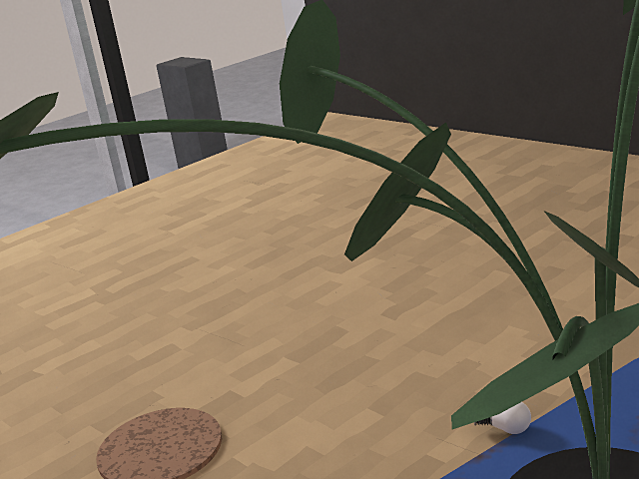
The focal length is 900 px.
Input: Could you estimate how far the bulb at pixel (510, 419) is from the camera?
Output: 580 millimeters
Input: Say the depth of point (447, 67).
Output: 1193 millimeters
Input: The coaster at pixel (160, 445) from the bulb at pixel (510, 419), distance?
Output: 242 millimeters
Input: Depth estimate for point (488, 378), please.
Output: 657 millimeters
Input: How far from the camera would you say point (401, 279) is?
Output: 826 millimeters
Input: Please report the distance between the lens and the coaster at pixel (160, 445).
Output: 631 millimeters
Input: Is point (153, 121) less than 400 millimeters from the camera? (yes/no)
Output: yes
